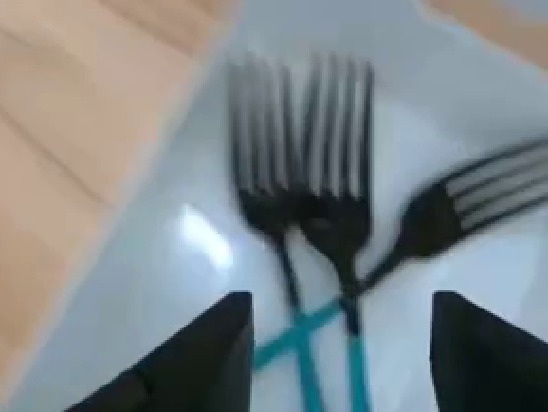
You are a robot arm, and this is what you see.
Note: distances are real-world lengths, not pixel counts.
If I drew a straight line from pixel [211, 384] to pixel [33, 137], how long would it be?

15.7cm

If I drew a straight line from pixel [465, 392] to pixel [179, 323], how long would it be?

12.2cm

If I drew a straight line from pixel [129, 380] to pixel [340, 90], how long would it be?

15.1cm

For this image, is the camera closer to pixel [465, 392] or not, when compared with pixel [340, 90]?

yes

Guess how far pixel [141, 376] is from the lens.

7.2cm

